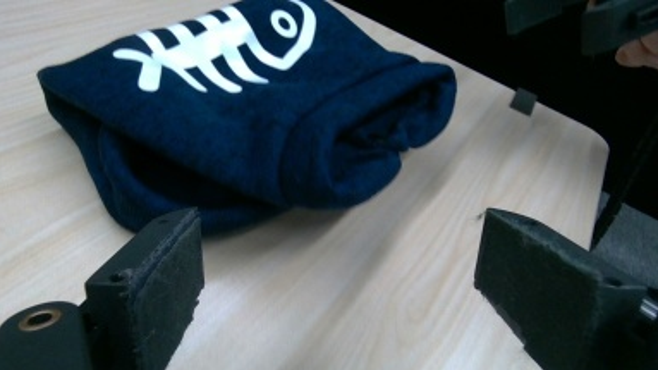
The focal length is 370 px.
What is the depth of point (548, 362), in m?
0.07
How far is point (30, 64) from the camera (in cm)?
25.2
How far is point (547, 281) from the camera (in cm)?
7.5
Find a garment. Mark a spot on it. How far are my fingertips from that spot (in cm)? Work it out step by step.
Where the fingertips would meet: pixel (339, 231), depth ~ 11.4 cm
Garment: pixel (260, 112), depth ~ 18.1 cm
Ahead = object depth - fingertip depth = 18.1 - 11.4 = 6.7 cm
Right of the fingertips ~ -3.3 cm
Down from the fingertips ~ -5.3 cm
Straight-line distance = sqrt(ahead**2 + right**2 + down**2) = sqrt(6.7**2 + (-3.3)**2 + (-5.3)**2) = 9.2 cm
